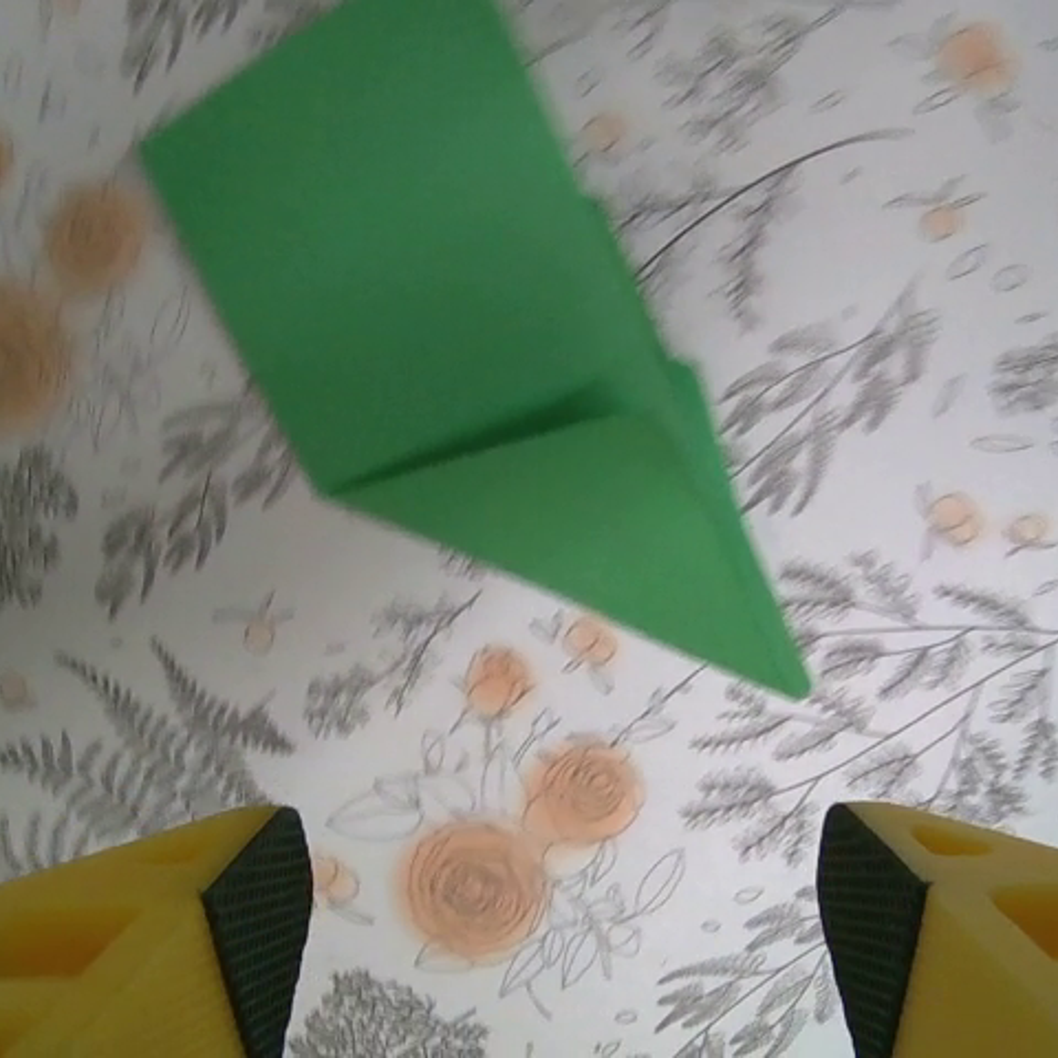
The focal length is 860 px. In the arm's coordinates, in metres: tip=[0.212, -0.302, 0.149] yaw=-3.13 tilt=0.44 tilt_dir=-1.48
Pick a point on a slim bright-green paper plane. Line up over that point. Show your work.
Slim bright-green paper plane: pixel (417, 281)
Where the gripper would land: (578, 652)
Offset right in the picture ≈ -0.039 m
Offset up in the picture ≈ 0.096 m
Picture right, in the arm's axes = (cos(yaw), sin(yaw)) = (cos(-3.13), sin(-3.13)) = (-1.000, -0.012)
Picture up, in the arm's axes = (-sin(yaw), cos(yaw)) = (0.012, -1.000)
Move = offset right × picture right + offset up × picture up = -0.039 × (-1.000, -0.012) + 0.096 × (0.012, -1.000) = (0.040, -0.096) m
Target = tip + move = (0.212, -0.302) + (0.040, -0.096) = (0.252, -0.398) m
Distance to move = √(0.040² + (-0.096)²) = 0.104 m
Lined up already (within 0.02 m)? 0.104 ≥ 0.02, so no
